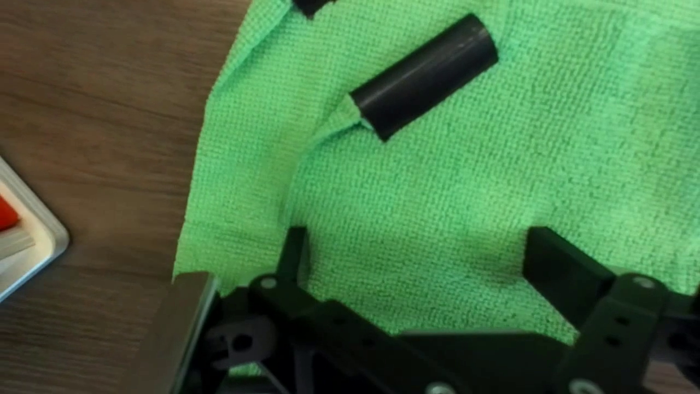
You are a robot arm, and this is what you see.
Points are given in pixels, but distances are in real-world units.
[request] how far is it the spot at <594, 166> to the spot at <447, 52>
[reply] 71 millimeters.
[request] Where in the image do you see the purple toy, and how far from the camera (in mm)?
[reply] No purple toy visible.
